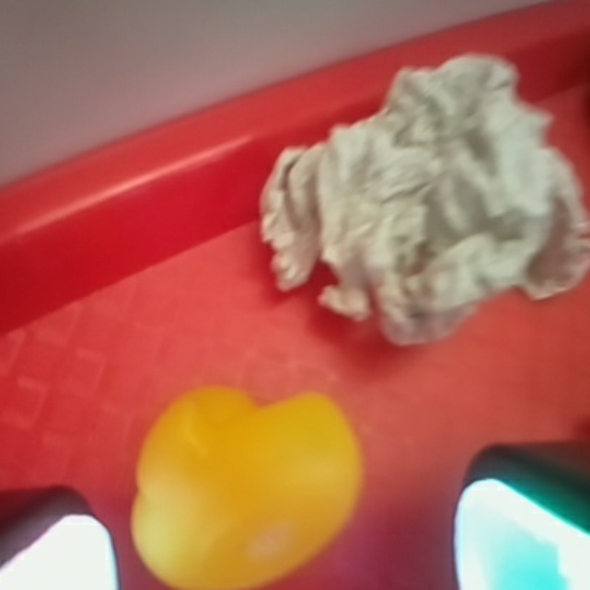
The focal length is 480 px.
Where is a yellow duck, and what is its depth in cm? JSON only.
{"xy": [244, 492], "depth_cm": 6.0}
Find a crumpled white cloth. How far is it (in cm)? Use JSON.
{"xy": [429, 196], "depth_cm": 7.2}
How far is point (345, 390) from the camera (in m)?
0.092
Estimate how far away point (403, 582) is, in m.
0.082
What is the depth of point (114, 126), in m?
0.083
